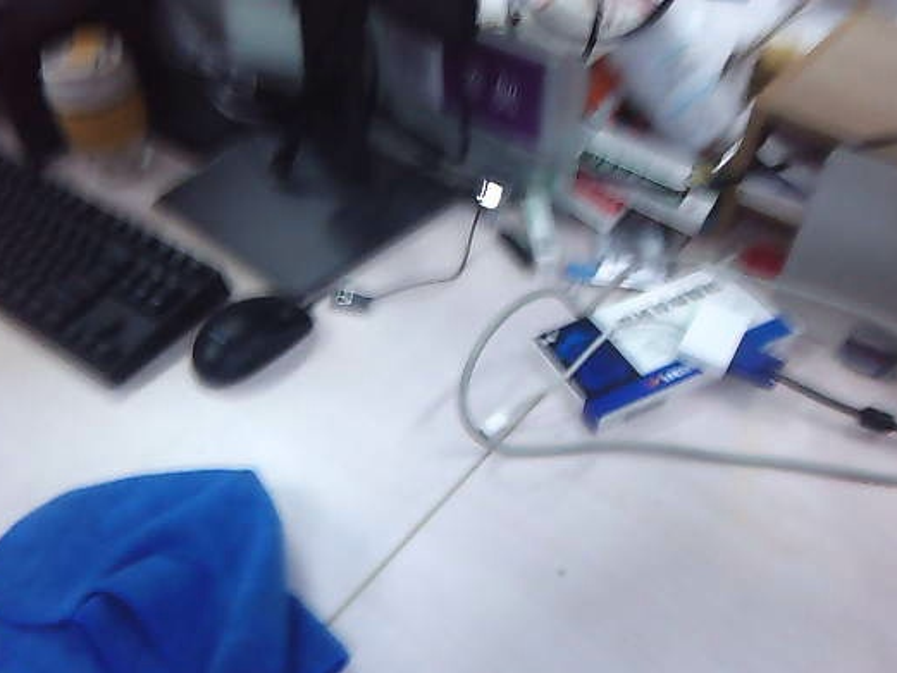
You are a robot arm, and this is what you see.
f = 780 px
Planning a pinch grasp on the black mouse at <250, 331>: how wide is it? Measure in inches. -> 2.4 inches
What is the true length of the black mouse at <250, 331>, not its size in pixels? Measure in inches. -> 3.9 inches
